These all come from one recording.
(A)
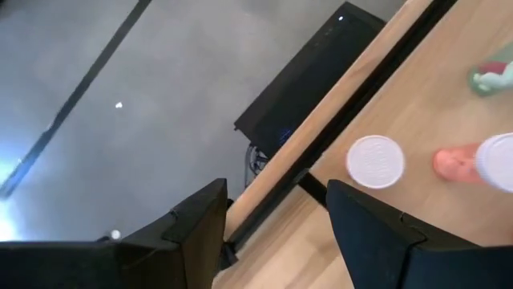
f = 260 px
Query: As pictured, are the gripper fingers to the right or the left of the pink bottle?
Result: Left
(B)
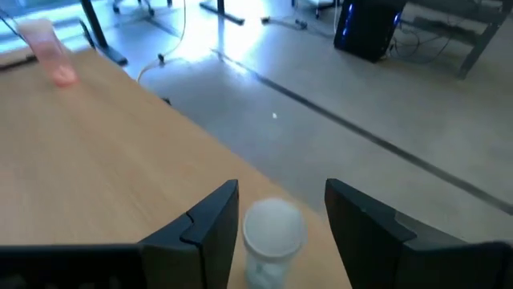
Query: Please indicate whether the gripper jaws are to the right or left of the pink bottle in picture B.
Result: Right
